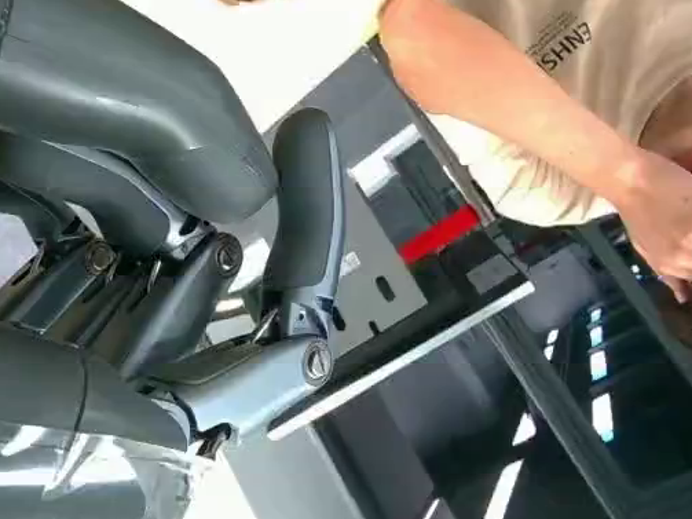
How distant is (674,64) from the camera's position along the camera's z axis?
608mm

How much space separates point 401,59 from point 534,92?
0.121 metres

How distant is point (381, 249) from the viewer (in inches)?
41.11

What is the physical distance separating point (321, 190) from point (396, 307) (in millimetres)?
887

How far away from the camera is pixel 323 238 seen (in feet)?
0.448

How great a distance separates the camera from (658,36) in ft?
2.017

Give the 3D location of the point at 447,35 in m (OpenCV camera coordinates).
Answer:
(0.088, -0.198, 0.531)

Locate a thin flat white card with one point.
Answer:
(406,362)

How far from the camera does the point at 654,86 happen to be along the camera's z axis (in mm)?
617

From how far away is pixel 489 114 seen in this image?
0.541 m

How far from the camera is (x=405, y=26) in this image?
0.533 metres

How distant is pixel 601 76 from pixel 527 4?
10.8cm

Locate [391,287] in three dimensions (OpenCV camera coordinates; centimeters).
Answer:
(7.2, 4.6, 102.6)

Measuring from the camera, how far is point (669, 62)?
0.611m

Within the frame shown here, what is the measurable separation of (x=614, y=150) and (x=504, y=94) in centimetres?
9.9
